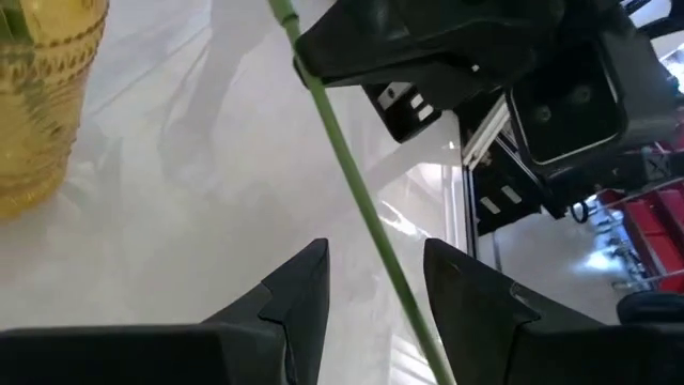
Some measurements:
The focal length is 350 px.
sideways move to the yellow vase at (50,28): left: 3 inches
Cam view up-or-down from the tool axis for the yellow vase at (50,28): up
